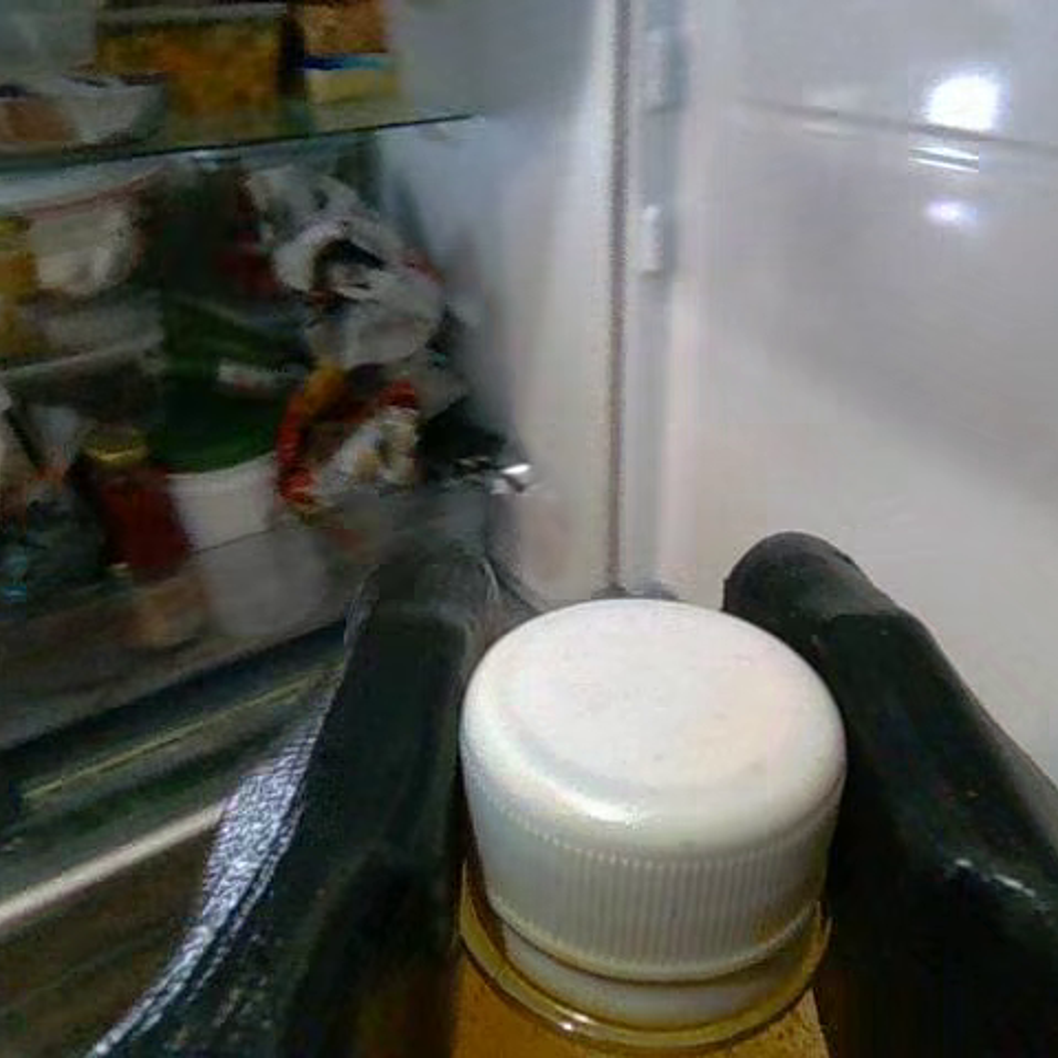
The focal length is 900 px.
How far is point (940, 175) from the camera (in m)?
0.30
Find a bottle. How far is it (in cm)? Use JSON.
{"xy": [131, 490], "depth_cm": 56.8}
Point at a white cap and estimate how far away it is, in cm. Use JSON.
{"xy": [655, 748], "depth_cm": 6.3}
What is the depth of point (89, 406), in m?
0.57
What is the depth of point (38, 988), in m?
0.56
